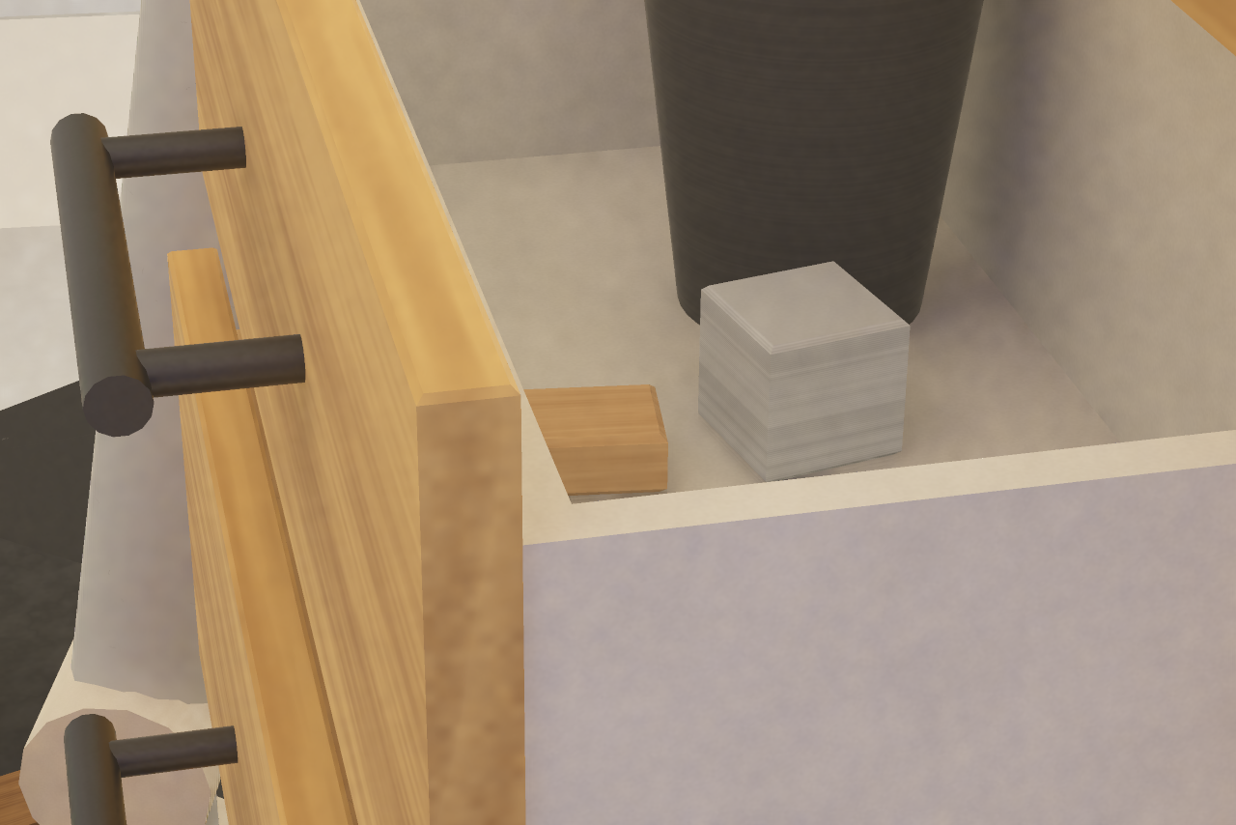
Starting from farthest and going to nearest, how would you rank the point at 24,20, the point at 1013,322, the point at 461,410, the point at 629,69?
1. the point at 24,20
2. the point at 629,69
3. the point at 1013,322
4. the point at 461,410

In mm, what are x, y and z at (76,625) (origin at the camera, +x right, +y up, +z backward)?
(-196, -77, -984)

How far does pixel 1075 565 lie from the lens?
34.0 centimetres

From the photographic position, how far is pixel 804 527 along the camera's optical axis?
328 millimetres

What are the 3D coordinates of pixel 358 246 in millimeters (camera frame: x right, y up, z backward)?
(-33, 21, -344)

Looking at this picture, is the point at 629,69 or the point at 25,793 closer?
the point at 629,69

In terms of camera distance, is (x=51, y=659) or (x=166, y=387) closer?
(x=166, y=387)

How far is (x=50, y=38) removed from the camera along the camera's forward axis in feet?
14.681

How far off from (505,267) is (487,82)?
0.062 m

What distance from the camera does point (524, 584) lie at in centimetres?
32.2

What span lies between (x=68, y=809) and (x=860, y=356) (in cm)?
55.5

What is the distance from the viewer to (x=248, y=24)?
0.473 m

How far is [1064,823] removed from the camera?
360mm

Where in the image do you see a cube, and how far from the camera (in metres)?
(802, 370), 0.507 metres

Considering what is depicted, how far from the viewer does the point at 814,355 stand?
507 millimetres

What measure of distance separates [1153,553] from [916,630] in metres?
0.032

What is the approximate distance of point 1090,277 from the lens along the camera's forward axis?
539 millimetres

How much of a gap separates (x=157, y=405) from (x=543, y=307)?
36.0 centimetres
